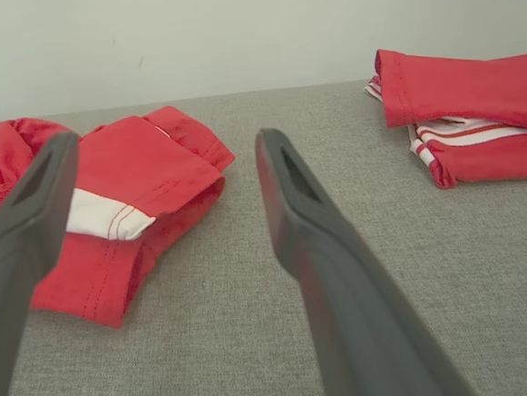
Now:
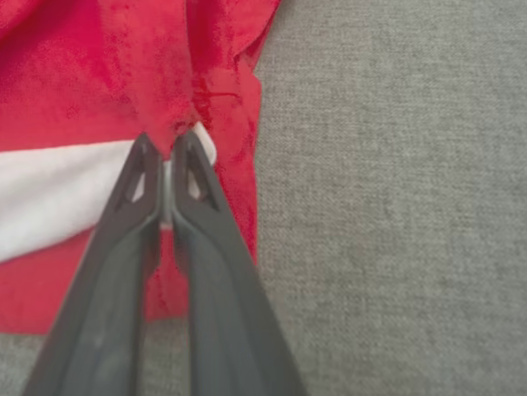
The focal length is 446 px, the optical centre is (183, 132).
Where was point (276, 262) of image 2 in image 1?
[150, 312]
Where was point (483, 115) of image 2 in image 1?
[254, 235]
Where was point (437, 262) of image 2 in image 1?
[222, 303]
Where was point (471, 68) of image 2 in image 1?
[253, 212]
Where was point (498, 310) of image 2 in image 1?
[245, 319]
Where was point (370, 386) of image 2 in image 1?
[186, 357]
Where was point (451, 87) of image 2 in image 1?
[242, 223]
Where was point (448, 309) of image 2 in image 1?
[224, 322]
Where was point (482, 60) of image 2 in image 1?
[259, 208]
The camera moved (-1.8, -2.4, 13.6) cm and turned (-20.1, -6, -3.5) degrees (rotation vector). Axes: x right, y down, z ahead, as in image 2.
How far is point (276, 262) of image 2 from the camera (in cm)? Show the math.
Same point in image 1: (150, 312)
Lens distortion: small
Corrected for the turn = (150, 312) rotated by (20.1, 6, 3.5) degrees = (192, 146)
Disparity in y = 146 - 262 = -116 px
Pixels from centre = 146 - 132 = 14 px
Depth = (focal length * move down - pixels from centre * move ahead) / disparity = (446 * (-2.4) - 14 * 13.6) / (-116) = (-1070.4 - 190.4) / (-116) = -1260.8 / (-116) = 10.9 cm
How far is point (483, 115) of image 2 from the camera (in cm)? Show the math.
Same point in image 1: (254, 235)
Lens distortion: small
Corrected for the turn = (254, 235) rotated by (20.1, 6, 3.5) degrees = (300, 83)
Disparity in x = 300 - 483 = -183 px
Pixels from centre = 300 - 183 = 117 px
Depth = (focal length * move right - pixels from centre * move ahead) / disparity = (446 * (-1.8) - 117 * 13.6) / (-183) = (-802.8 - 1591.2) / (-183) = -2394 / (-183) = 13.1 cm
